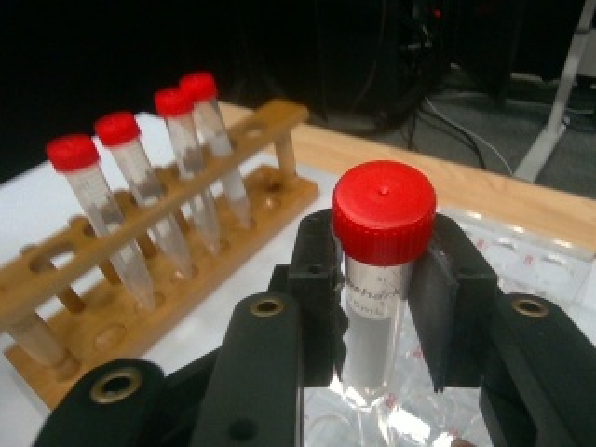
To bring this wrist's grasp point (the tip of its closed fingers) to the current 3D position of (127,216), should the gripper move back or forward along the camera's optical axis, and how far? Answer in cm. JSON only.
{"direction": "forward", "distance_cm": 12.6}

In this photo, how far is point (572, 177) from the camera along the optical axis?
50.24 inches

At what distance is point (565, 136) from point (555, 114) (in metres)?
0.140

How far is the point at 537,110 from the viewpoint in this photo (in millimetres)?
1625

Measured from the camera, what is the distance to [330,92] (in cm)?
155.3

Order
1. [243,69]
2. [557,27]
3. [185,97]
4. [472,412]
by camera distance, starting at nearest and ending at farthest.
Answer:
[472,412] < [185,97] < [243,69] < [557,27]

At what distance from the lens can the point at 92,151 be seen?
0.688 ft

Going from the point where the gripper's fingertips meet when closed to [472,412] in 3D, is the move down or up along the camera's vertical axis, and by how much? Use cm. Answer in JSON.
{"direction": "down", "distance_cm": 6.4}

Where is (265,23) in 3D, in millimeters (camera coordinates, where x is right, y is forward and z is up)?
(-116, 1496, 735)

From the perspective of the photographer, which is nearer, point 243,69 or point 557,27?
point 243,69

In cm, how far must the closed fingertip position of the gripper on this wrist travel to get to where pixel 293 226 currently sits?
22.9

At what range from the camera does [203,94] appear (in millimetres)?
252

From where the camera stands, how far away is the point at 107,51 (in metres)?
1.151

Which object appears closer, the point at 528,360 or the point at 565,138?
the point at 528,360

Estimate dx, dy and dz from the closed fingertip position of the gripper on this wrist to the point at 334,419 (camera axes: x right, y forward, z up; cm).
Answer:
(-0.5, 3.9, -6.7)

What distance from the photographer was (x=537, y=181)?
1.291 metres

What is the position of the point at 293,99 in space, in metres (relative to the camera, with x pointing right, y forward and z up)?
(-0.015, 1.648, 0.502)

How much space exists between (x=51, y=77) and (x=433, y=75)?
1.472m

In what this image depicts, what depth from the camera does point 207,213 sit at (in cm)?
28.6

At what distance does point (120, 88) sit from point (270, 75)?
590 mm

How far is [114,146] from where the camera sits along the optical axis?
0.223 metres

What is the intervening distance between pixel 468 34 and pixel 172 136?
1.811 meters

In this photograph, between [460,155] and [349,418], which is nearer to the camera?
[349,418]

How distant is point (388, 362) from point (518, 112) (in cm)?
185.9

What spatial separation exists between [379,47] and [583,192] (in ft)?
2.713

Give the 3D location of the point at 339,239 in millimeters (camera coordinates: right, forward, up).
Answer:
(8, 72, -3)

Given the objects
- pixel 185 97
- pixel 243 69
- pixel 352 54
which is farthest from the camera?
pixel 243 69
